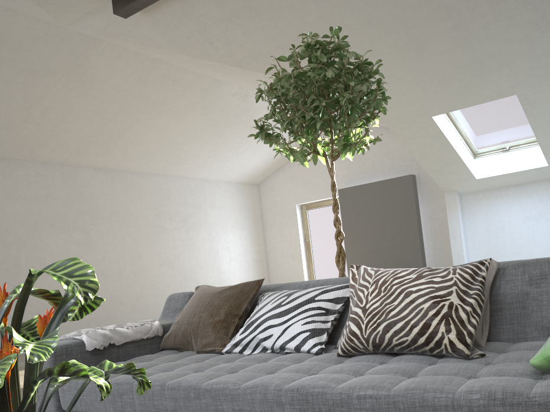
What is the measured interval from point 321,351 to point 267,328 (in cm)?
29

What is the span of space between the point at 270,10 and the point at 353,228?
5635mm

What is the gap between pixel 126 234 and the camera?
916 centimetres

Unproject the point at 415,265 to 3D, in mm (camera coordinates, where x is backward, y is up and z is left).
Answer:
(-9509, -1105, -2607)

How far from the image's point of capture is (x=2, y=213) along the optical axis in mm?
7627

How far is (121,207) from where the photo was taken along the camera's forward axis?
9.19 m

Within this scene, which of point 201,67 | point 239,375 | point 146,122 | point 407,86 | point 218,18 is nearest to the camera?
point 239,375

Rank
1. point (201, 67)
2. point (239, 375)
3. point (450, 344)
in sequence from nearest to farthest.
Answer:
point (450, 344), point (239, 375), point (201, 67)

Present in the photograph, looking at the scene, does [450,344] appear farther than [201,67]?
No

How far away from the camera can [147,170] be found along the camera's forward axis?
970cm

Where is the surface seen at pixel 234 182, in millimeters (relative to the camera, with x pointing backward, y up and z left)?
(-11605, 495, 875)

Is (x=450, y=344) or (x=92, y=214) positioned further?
(x=92, y=214)

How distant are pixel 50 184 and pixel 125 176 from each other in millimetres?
1375

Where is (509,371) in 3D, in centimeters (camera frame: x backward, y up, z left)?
(-132, -44, -62)

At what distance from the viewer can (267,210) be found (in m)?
12.1

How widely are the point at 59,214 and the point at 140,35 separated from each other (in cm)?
345

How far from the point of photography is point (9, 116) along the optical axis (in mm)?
7100

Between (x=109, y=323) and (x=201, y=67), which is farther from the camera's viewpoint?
(x=109, y=323)

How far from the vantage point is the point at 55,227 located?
8191 millimetres

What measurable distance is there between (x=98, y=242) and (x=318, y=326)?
23.9ft

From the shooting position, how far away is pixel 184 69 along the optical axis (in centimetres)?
761

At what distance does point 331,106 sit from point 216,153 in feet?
25.0

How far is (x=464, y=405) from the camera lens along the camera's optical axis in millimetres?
1192
